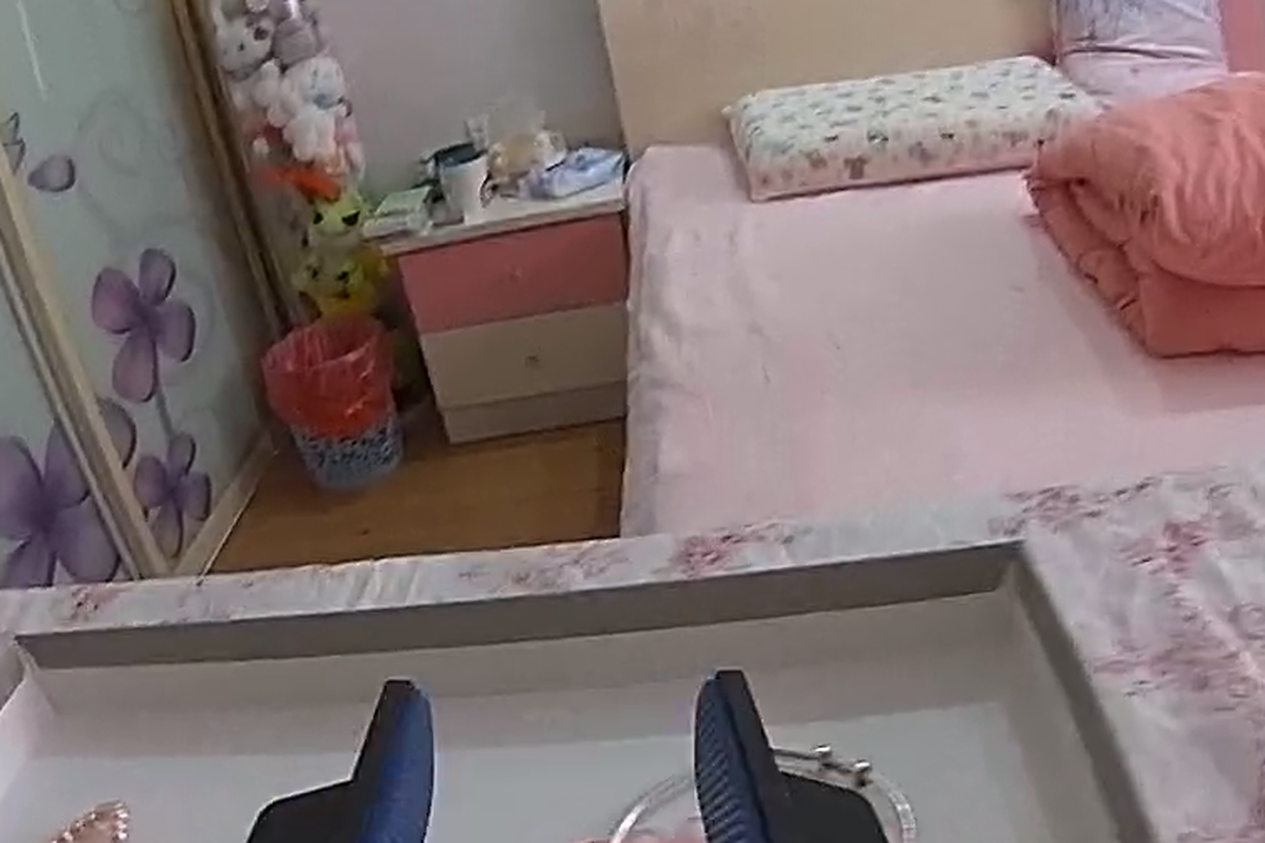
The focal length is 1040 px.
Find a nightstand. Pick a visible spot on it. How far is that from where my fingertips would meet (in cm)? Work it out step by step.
Where the fingertips would meet: pixel (574, 731), depth ≈ 12.9 cm
Nightstand: pixel (516, 300), depth ≈ 194.3 cm
Ahead = object depth − fingertip depth = 194.3 − 12.9 = 181.4 cm
Right of the fingertips ≈ -9.5 cm
Down from the fingertips ≈ -31.4 cm
Straight-line distance = √(ahead² + right² + down²) = √(181.4² + (-9.5)² + (-31.4)²) = 184.3 cm
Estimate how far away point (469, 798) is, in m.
0.26
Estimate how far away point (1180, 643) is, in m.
0.25
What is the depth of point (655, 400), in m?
1.15
